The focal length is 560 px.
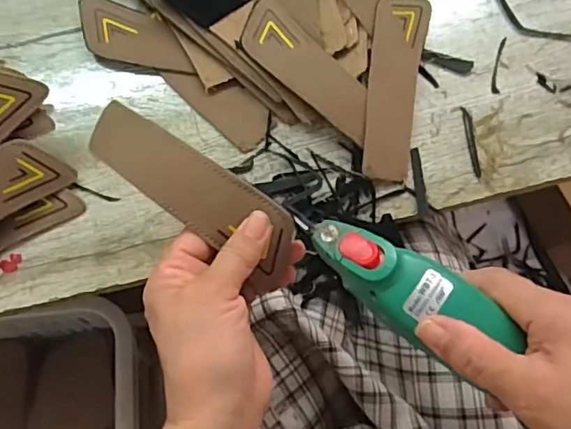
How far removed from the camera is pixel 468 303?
0.941ft

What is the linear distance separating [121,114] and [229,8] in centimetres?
14.8

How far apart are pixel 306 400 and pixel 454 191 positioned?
0.609 ft

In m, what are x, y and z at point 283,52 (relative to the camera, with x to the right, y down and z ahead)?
(-0.002, -0.121, 0.417)

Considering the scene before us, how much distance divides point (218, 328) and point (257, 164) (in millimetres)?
179

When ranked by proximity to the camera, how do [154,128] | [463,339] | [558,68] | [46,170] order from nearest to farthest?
[463,339] < [154,128] < [46,170] < [558,68]

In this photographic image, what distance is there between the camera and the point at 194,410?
260 millimetres

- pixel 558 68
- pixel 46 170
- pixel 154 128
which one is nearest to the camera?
pixel 154 128

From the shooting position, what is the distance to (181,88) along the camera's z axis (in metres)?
0.438

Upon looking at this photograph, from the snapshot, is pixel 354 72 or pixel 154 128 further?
pixel 354 72

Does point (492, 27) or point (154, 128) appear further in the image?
point (492, 27)

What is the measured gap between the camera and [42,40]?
45.9 cm

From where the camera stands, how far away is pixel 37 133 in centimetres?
39.9

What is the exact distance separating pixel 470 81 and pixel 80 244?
12.61 inches

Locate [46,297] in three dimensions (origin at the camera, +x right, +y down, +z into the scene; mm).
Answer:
(-172, 60, 401)

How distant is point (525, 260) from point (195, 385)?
0.824 meters

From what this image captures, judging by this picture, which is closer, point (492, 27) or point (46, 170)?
point (46, 170)

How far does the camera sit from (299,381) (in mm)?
393

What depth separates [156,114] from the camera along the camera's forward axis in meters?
0.435

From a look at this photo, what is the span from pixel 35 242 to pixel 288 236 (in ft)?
0.675

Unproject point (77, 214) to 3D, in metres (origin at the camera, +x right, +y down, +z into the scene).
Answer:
(-0.153, 0.000, 0.410)

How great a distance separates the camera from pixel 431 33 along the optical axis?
0.451 metres

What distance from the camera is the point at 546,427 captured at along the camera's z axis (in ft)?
0.823
